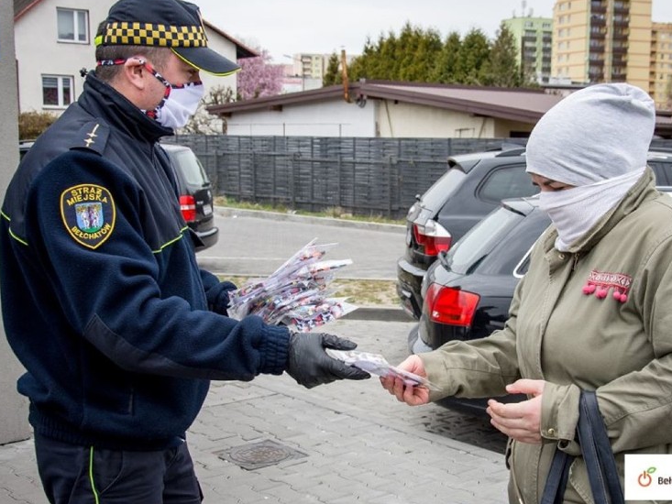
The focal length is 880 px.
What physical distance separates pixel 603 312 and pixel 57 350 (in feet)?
5.06

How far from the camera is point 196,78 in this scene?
2.84 meters

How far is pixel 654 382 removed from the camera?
7.13ft

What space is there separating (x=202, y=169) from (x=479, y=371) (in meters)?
12.5

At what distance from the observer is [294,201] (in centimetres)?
2430

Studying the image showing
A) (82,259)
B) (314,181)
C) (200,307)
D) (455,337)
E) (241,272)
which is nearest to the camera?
(82,259)

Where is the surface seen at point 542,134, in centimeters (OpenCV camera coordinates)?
(57, -33, 244)

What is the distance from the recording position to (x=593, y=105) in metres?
2.37

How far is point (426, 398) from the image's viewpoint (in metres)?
2.75

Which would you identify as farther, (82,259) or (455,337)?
(455,337)

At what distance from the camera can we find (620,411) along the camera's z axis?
7.21 ft

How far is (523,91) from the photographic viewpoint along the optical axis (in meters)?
33.0

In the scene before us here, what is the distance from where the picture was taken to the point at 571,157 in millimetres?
2392

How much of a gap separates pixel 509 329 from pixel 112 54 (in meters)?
1.53

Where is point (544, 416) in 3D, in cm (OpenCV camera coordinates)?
(54, 42, 227)

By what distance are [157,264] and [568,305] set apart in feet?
3.80

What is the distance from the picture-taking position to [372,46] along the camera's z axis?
184 feet

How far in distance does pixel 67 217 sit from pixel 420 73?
51.4 meters

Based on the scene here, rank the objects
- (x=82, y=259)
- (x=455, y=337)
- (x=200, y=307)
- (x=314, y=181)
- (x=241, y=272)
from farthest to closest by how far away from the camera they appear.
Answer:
1. (x=314, y=181)
2. (x=241, y=272)
3. (x=455, y=337)
4. (x=200, y=307)
5. (x=82, y=259)

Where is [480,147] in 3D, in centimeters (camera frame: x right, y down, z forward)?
(340, -246, 2072)

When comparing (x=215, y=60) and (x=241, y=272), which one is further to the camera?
(x=241, y=272)

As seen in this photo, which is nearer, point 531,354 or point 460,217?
point 531,354

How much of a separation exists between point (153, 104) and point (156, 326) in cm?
76
